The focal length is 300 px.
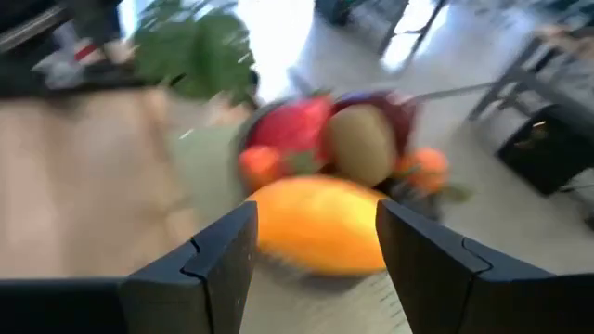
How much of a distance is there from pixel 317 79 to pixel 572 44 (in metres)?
1.837

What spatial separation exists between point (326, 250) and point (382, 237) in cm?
8.6

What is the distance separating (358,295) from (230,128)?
0.246 metres

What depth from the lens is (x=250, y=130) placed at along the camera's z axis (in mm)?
279

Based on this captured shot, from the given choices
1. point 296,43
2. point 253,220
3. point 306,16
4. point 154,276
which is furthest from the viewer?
point 306,16

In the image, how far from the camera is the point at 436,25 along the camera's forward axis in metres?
4.437

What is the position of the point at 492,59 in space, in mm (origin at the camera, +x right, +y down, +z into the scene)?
(2679, -1436, 4061)

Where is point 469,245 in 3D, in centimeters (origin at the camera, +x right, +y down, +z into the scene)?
(4.1, 1.9, 7.1)

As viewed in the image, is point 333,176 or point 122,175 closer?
point 333,176

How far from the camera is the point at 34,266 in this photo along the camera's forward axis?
347mm

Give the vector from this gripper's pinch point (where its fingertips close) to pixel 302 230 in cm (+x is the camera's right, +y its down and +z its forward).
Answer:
(-0.6, 2.0, 7.2)

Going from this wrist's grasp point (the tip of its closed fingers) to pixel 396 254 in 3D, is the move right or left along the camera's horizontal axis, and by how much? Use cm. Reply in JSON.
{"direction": "right", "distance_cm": 2.0}

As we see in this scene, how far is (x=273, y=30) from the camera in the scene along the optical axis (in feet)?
9.768

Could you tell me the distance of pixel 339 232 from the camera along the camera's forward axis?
0.182m

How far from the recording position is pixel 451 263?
65mm

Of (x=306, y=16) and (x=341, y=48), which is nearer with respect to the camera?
(x=341, y=48)

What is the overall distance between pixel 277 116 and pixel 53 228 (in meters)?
0.333

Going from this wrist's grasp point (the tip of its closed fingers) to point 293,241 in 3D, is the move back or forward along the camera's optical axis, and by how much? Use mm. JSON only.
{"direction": "forward", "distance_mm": 73}

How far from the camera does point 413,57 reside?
11.252ft

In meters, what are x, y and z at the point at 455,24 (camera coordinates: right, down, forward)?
(2.519, -2.218, 4.707)

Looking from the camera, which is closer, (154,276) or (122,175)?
(154,276)

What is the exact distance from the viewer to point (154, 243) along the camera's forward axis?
403 mm

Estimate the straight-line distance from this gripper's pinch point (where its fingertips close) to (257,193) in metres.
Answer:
0.100

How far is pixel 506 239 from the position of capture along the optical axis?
1.851 metres

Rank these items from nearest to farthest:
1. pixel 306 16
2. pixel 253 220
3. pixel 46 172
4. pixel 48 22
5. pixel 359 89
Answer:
pixel 253 220 → pixel 48 22 → pixel 46 172 → pixel 359 89 → pixel 306 16

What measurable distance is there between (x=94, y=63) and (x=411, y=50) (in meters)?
3.638

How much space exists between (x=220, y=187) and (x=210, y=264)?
27.1 centimetres
